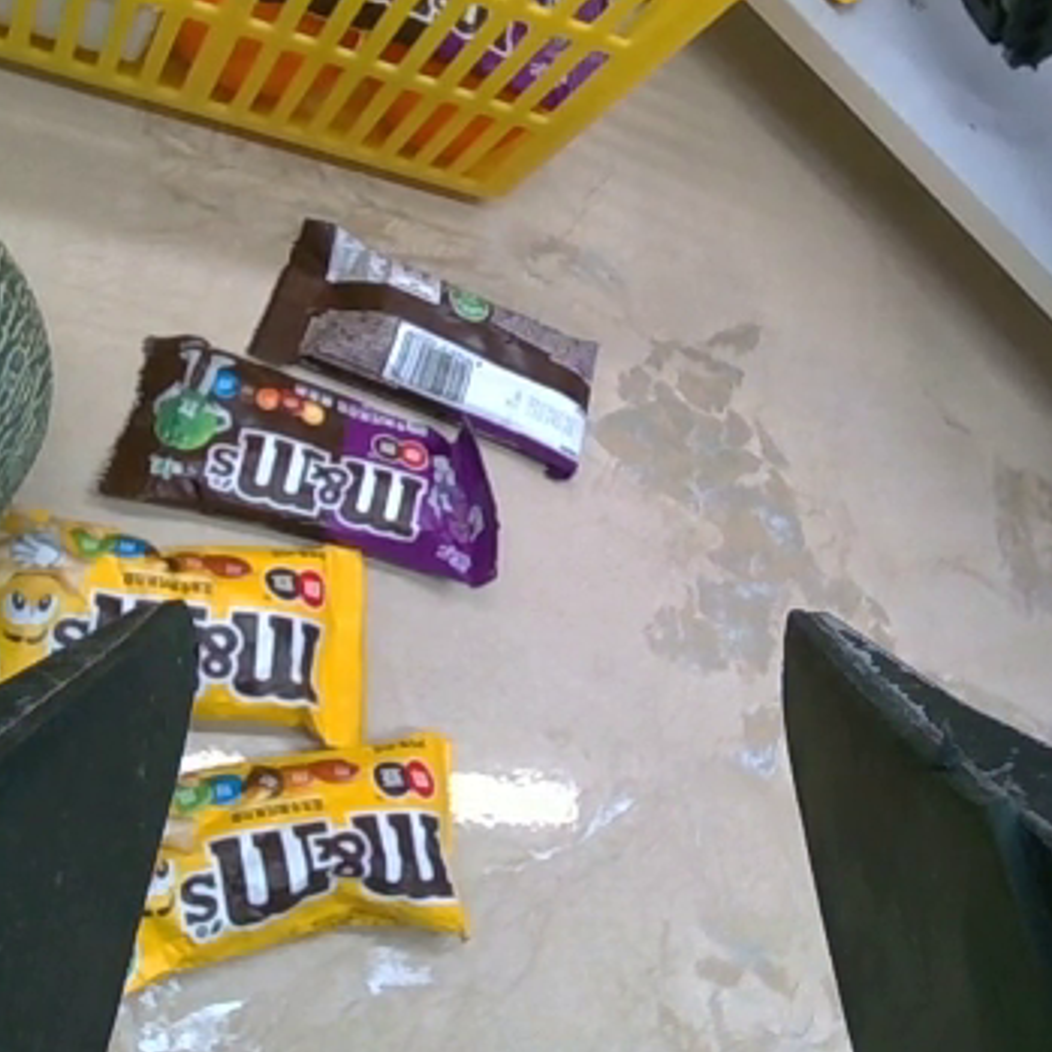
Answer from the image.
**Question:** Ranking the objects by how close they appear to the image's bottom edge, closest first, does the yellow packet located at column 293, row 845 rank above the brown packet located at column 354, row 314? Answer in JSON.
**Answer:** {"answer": "yes"}

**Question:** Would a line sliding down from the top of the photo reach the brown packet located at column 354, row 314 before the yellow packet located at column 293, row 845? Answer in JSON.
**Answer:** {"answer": "yes"}

